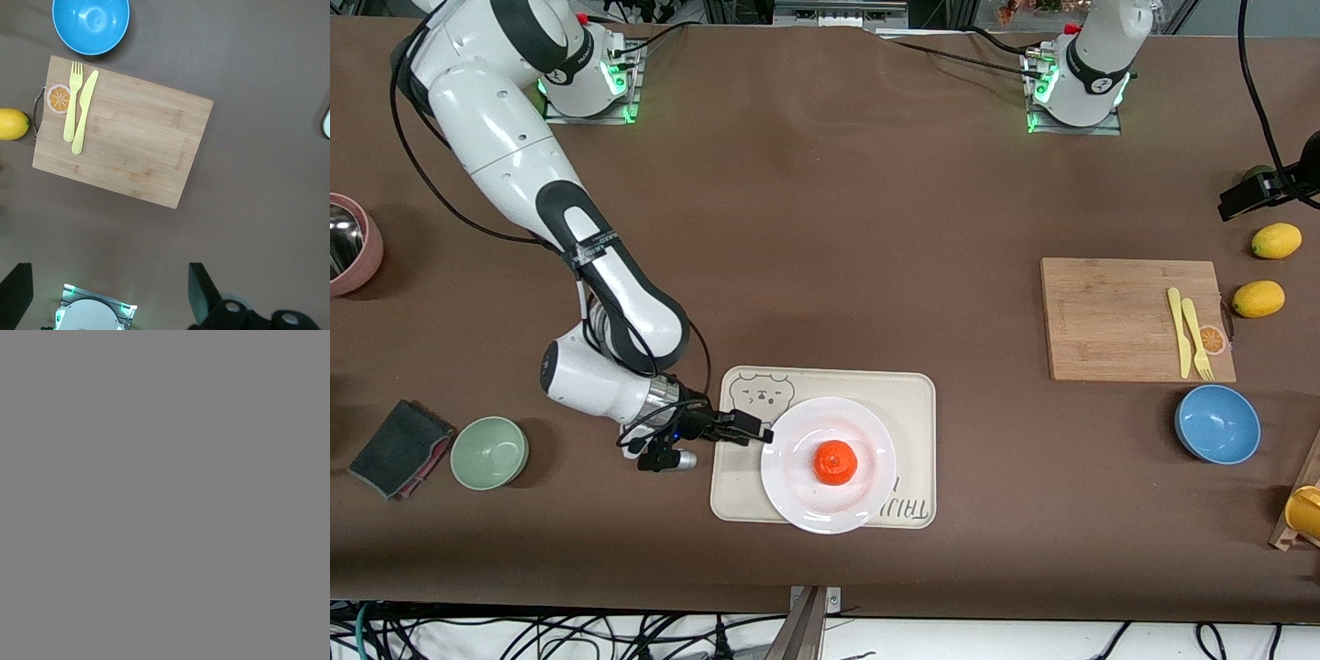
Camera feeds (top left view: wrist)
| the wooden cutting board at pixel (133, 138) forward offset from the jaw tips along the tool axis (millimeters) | 390 |
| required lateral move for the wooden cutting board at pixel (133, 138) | right |
